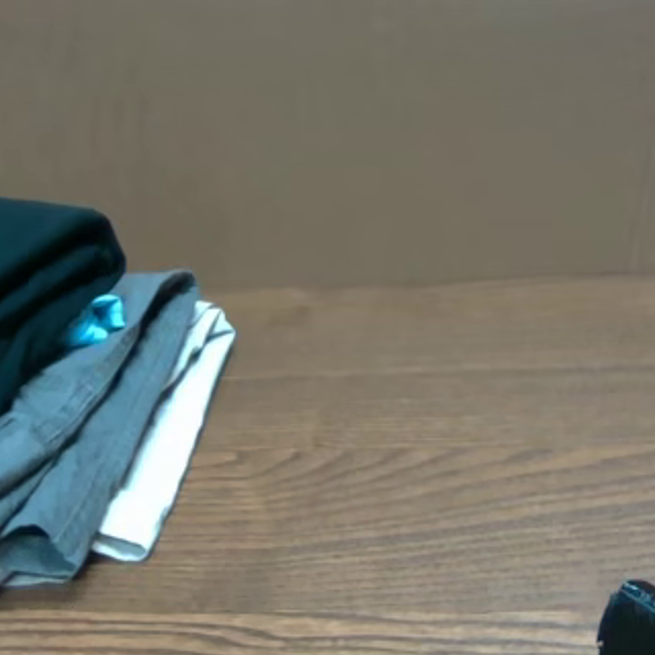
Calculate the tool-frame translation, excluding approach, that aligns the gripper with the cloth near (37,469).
left: 123 millimeters / down: 112 millimeters
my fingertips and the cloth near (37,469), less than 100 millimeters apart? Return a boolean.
false
